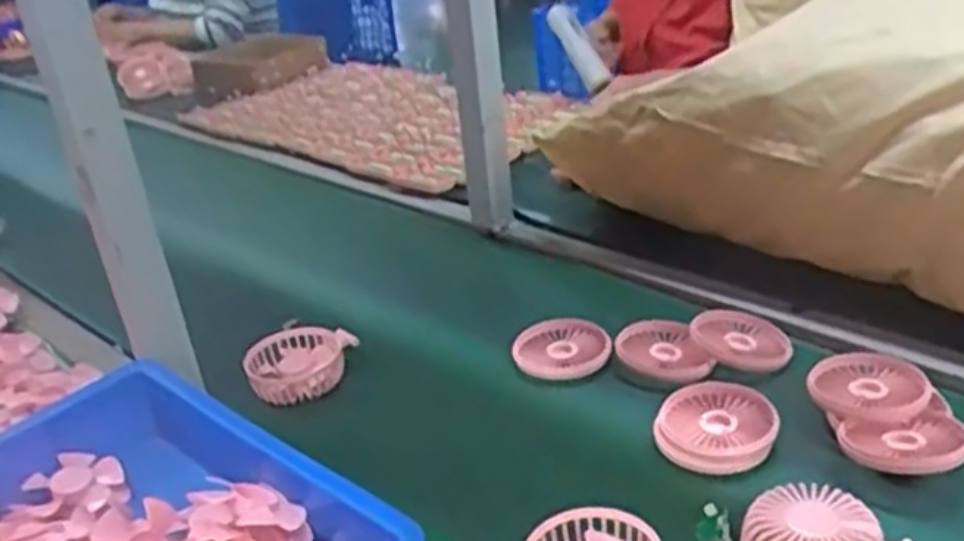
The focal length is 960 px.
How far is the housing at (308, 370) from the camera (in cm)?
91.1
